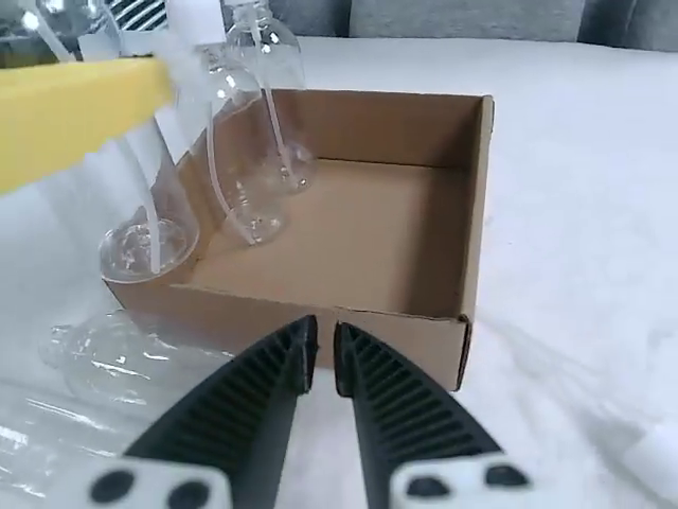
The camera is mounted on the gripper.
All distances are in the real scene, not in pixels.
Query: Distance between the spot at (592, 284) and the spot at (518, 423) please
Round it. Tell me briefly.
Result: 9 centimetres
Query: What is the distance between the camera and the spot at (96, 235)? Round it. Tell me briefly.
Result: Maybe 30 centimetres.
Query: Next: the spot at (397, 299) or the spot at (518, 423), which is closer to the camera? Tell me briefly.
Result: The spot at (518, 423), it seems.
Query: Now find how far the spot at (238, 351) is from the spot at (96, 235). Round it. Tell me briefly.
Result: Around 14 centimetres.
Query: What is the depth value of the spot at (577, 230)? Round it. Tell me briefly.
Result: Roughly 27 centimetres from the viewpoint.
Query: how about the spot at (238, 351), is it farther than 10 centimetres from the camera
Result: yep
